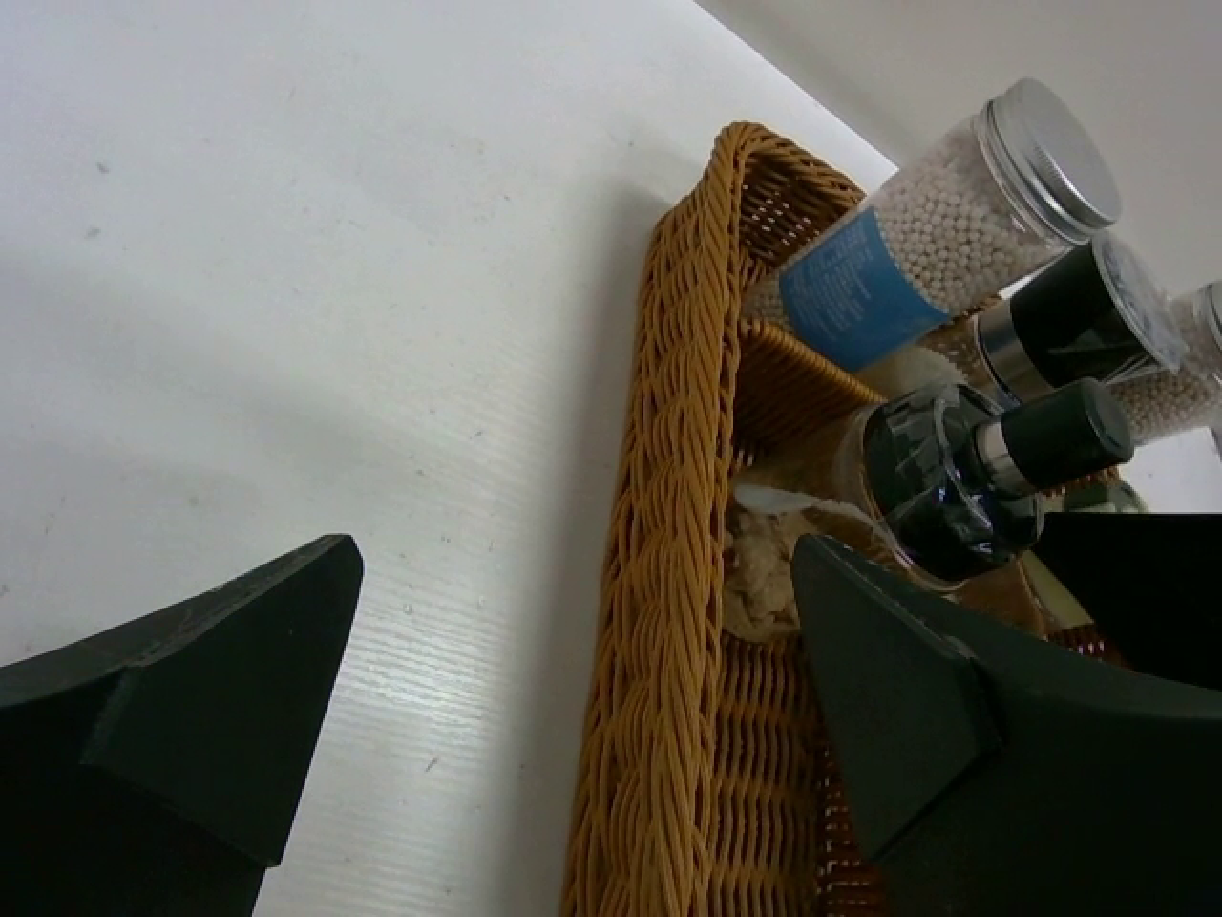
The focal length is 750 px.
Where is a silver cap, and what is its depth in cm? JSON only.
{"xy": [1051, 161], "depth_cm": 23.1}
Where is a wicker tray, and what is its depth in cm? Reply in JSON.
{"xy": [745, 839], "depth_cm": 25.6}
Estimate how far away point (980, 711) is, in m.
0.08
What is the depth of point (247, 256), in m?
0.24
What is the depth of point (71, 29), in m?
0.24
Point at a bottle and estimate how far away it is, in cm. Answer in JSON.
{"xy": [1012, 190], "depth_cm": 23.8}
